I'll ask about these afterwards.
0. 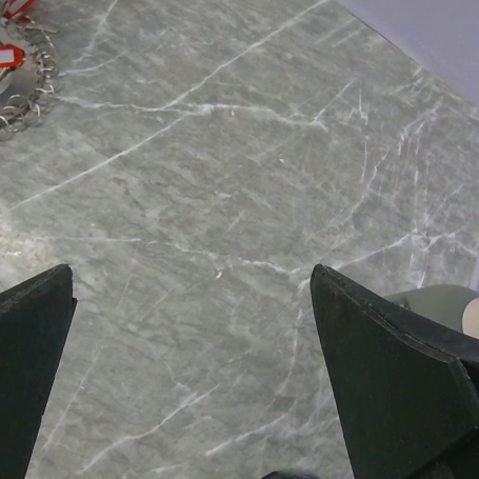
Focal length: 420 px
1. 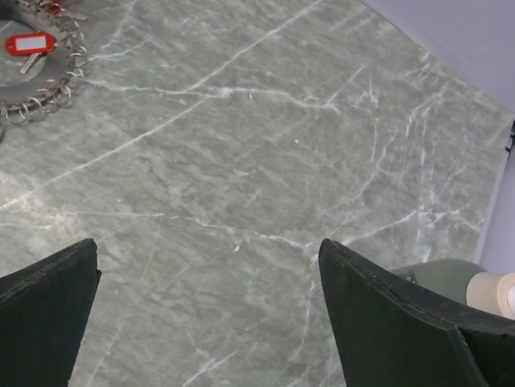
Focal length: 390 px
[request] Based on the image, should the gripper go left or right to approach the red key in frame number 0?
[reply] left
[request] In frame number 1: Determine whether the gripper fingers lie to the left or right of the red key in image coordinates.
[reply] right
